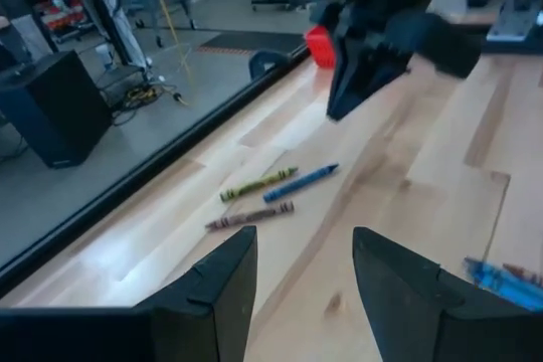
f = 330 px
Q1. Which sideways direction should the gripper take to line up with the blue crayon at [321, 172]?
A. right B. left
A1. A

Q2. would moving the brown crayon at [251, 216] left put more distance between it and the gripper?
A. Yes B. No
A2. A

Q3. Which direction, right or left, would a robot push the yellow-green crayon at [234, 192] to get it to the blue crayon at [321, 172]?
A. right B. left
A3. A

